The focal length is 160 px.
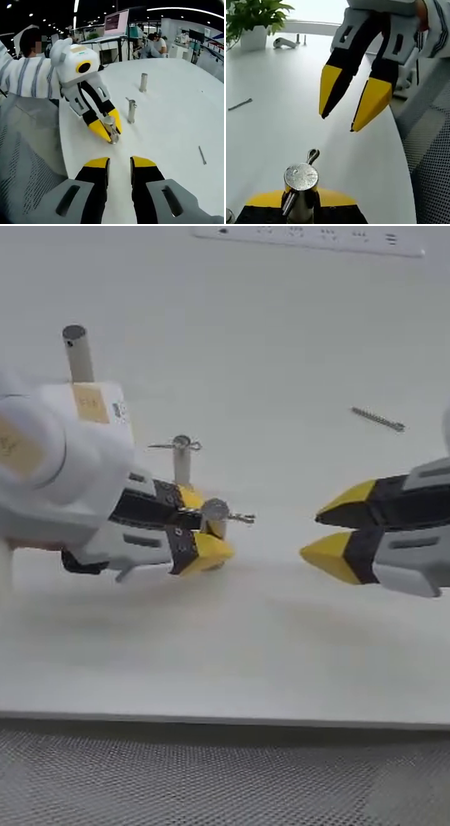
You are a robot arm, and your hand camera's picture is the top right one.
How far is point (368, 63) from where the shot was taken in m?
0.700

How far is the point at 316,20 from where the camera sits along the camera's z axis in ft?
6.815

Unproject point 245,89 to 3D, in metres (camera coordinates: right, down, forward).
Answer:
(-0.199, -0.052, 0.312)

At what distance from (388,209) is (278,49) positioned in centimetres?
78.3

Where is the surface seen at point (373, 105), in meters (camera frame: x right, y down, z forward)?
(0.029, -0.005, 0.128)

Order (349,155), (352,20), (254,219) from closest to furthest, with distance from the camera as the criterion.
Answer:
(254,219)
(352,20)
(349,155)

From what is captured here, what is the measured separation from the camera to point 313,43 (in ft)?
3.367

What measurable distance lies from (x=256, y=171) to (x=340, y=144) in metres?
0.111

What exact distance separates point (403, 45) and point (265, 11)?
2.422 feet

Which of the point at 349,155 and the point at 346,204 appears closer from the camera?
the point at 346,204

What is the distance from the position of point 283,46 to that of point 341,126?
2.408ft

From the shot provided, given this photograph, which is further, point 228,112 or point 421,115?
point 421,115

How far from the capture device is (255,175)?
14.5 centimetres

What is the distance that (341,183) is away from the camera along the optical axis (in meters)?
0.162

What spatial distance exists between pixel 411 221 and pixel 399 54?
0.526 ft

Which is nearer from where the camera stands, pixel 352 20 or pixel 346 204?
pixel 346 204

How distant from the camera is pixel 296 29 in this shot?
82.37 inches

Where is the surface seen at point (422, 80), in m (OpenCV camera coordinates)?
(0.159, -0.058, 0.271)

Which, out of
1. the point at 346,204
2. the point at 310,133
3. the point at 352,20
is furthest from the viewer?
the point at 310,133

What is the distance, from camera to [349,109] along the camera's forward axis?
0.301 metres

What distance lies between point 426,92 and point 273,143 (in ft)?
0.860

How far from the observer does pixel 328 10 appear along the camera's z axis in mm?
2009

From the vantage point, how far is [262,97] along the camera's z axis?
0.956ft
